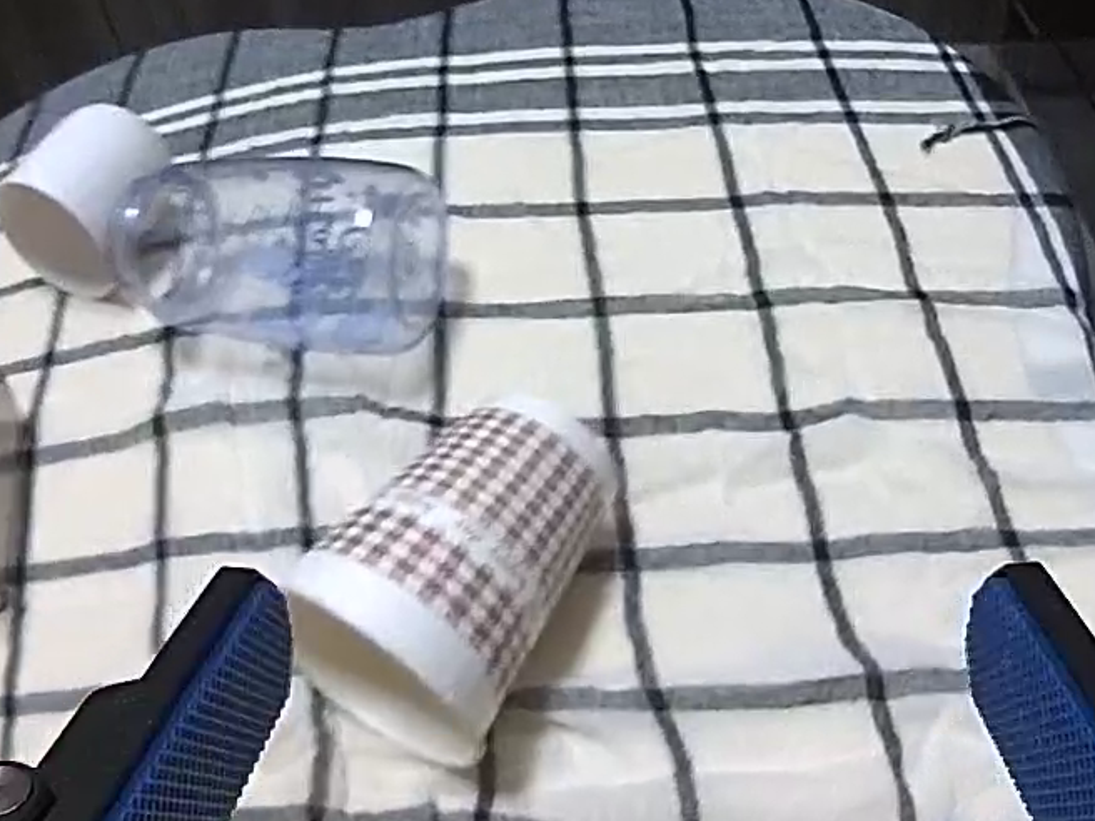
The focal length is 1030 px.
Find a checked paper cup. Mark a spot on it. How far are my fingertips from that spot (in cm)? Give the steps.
Where the fingertips would meet: pixel (636, 590), depth ~ 12.9 cm
Checked paper cup: pixel (454, 571), depth ~ 24.8 cm
Ahead = object depth - fingertip depth = 24.8 - 12.9 = 11.9 cm
Right of the fingertips ~ -4.4 cm
Down from the fingertips ~ 2.9 cm
Straight-line distance = sqrt(ahead**2 + right**2 + down**2) = sqrt(11.9**2 + (-4.4)**2 + 2.9**2) = 13.0 cm
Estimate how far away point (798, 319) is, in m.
0.371
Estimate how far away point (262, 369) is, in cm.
37.8
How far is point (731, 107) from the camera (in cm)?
45.4
